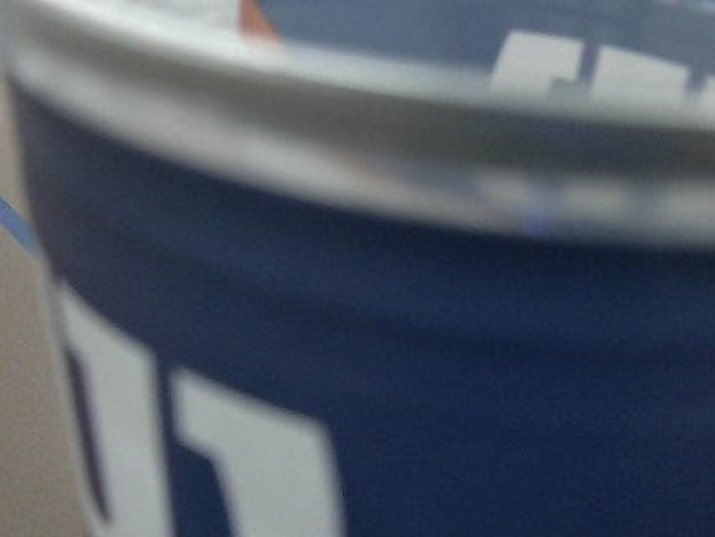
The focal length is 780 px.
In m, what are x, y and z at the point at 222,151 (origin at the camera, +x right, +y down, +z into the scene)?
(-0.023, -0.020, 0.132)

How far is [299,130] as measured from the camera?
129 mm

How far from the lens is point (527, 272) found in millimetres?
132

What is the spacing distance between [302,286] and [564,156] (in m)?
0.05

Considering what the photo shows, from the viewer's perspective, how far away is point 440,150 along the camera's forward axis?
0.13m

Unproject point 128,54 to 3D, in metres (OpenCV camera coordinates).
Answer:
(-0.040, -0.038, 0.134)

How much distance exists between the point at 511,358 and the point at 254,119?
59mm

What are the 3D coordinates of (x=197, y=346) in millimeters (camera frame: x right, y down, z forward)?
(-29, 14, 141)

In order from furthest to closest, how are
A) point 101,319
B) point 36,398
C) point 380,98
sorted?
1. point 36,398
2. point 101,319
3. point 380,98

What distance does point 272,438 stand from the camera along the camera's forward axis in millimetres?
138

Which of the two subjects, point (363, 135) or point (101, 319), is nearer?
point (363, 135)

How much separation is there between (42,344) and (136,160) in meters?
0.21

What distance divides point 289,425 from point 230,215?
0.125ft

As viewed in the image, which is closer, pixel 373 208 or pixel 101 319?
pixel 373 208

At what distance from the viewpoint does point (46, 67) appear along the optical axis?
147mm

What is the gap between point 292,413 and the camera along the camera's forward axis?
0.14 metres

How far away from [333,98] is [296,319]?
3.7 cm

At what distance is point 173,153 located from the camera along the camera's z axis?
0.14 m

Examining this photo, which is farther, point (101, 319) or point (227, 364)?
point (101, 319)

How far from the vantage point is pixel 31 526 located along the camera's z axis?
0.25m

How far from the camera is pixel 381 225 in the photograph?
129 millimetres

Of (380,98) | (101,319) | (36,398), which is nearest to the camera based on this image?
(380,98)

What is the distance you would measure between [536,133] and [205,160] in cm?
5.8
